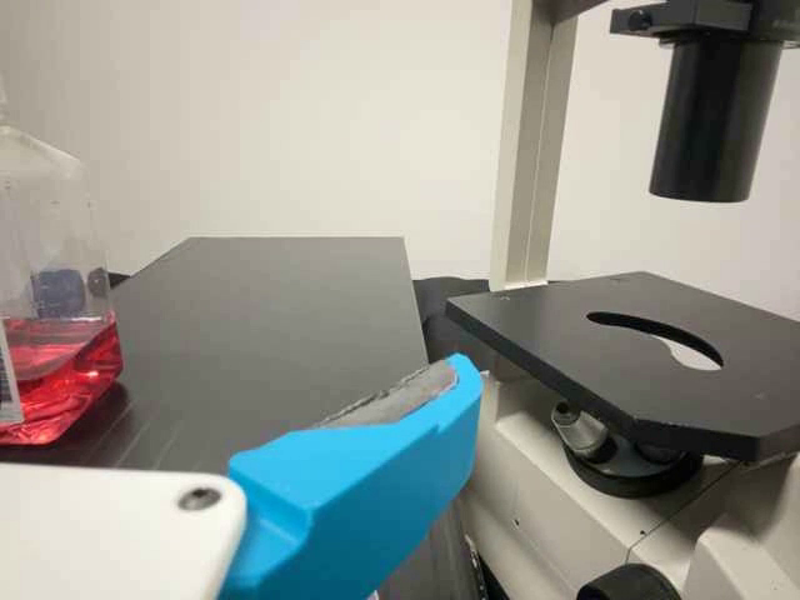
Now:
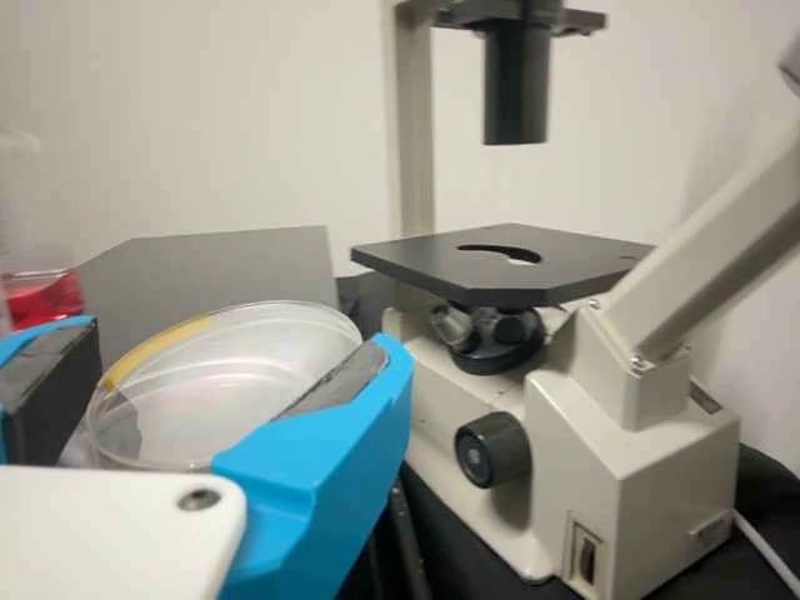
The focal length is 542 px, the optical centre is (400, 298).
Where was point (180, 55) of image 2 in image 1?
[259, 32]
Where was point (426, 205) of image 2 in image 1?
[540, 245]
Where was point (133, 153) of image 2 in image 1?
[203, 134]
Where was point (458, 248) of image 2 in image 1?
[587, 317]
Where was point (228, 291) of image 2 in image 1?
[296, 345]
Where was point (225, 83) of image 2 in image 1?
[304, 64]
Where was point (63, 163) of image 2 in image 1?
[131, 140]
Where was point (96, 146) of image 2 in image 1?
[166, 125]
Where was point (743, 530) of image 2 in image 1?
out of view
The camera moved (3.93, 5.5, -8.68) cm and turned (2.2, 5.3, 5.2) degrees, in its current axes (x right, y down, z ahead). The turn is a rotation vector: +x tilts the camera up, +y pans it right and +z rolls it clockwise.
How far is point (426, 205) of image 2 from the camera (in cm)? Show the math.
Same point in image 1: (540, 245)
Lens distortion: small
Corrected for the turn = (540, 245) rotated by (-2.2, -5.3, -5.2) degrees = (483, 257)
Parallax in x = 483 - 426 = 57 px
Pixels from centre = 483 - 400 = 83 px
Depth = (focal length · move right - pixels from centre · move ahead) / parallax = (542 · 3.93 - 83 · (-8.68)) / 57 = (2130.06 - (-720.44)) / 57 = 2850.5 / 57 = 50.0 cm
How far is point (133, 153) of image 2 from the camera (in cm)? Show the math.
Same point in image 1: (203, 134)
Lens distortion: small
Corrected for the turn = (203, 134) rotated by (-2.2, -5.3, -5.2) degrees = (133, 172)
Parallax in y = 172 - 153 = 19 px
Pixels from centre = 172 - 298 = -126 px
Depth = (focal length · move down - pixels from centre · move ahead) / parallax = (542 · 5.5 - (-126) · (-8.68)) / 19 = (2981 - 1093.68) / 19 = 1887.32 / 19 = 99.3 cm
